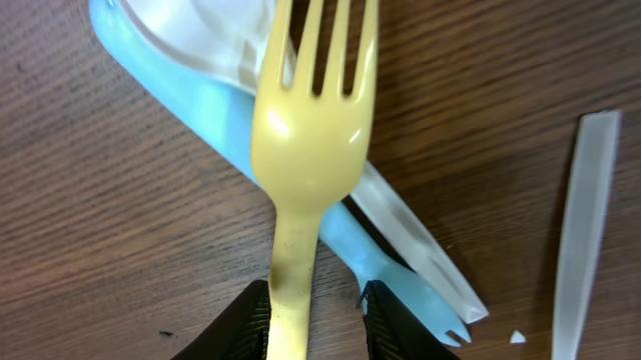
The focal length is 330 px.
Tell me: the surface at (519, 274) or the surface at (385, 28), which is nearer the camera? Answer: surface at (385, 28)
Tell me: the surface at (279, 40) or the surface at (26, 140), which is nearer the camera? Answer: surface at (279, 40)
Tell me: the surface at (413, 147) or the surface at (270, 112), which is nearer the camera? Answer: surface at (270, 112)
The surface at (519, 274) is how far from the surface at (413, 147)? (in centimeters) Leave out the unit. Answer: 6.1
